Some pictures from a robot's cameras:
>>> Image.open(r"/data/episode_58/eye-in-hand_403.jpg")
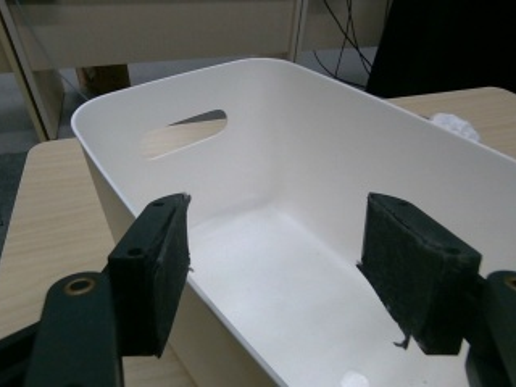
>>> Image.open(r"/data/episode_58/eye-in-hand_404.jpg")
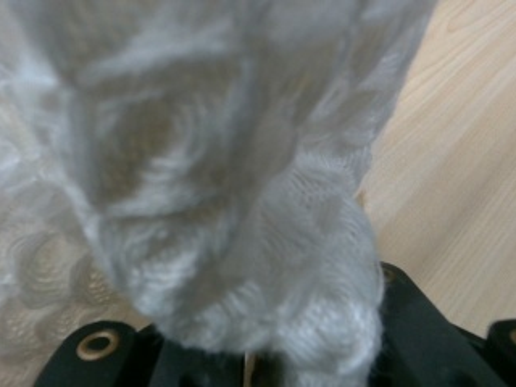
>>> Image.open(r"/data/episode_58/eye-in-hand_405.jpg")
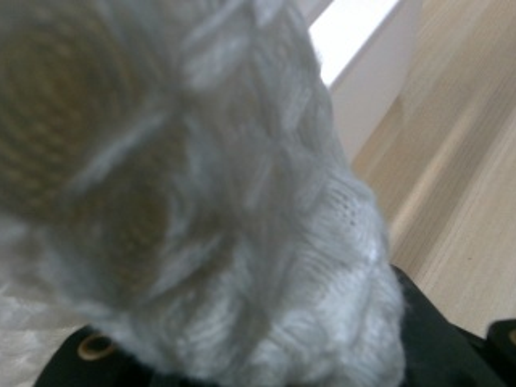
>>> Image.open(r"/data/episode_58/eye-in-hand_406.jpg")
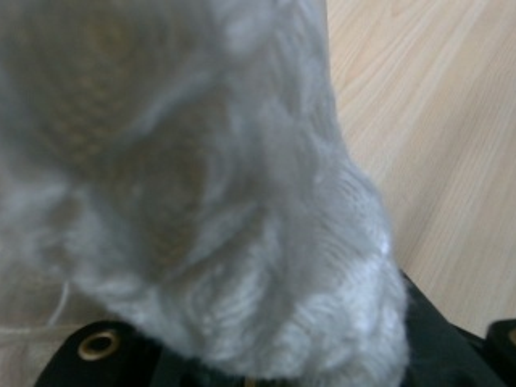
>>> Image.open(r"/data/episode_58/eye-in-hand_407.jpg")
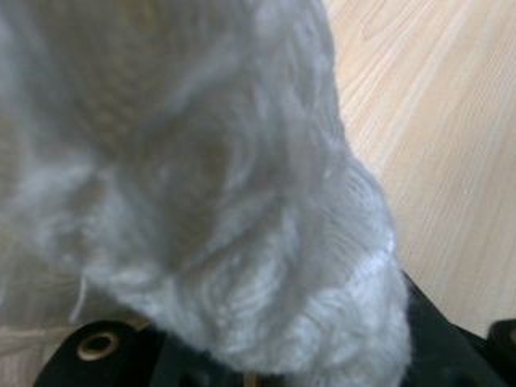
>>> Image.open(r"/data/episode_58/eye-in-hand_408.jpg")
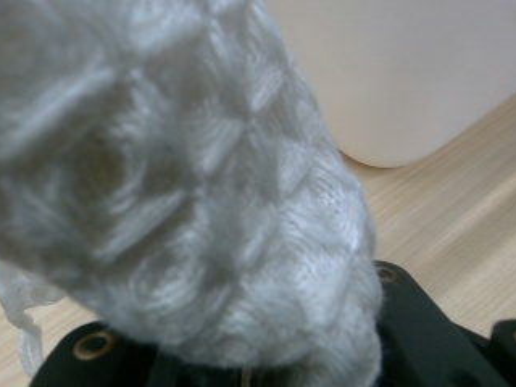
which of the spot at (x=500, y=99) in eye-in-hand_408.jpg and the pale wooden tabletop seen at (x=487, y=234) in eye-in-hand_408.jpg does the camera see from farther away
the spot at (x=500, y=99) in eye-in-hand_408.jpg

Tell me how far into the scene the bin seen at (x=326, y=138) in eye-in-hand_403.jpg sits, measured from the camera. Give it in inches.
11.7 inches

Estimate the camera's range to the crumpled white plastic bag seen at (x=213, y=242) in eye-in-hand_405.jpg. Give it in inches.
2.4 inches

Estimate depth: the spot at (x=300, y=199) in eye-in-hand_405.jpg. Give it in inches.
2.6 inches

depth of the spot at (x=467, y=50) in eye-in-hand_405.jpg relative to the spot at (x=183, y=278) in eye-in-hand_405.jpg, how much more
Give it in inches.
6.2 inches

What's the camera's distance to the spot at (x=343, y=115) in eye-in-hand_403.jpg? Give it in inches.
11.0 inches

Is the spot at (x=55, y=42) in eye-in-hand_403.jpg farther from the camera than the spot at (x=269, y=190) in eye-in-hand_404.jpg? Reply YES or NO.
YES

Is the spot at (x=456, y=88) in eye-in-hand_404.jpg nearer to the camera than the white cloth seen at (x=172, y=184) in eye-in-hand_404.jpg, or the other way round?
the white cloth seen at (x=172, y=184) in eye-in-hand_404.jpg

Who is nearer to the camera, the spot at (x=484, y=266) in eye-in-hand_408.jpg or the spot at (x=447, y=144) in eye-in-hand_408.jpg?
the spot at (x=484, y=266) in eye-in-hand_408.jpg

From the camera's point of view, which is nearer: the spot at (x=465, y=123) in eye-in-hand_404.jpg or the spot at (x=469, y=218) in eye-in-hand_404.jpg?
the spot at (x=469, y=218) in eye-in-hand_404.jpg

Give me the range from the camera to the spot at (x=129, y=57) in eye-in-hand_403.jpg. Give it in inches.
59.8 inches

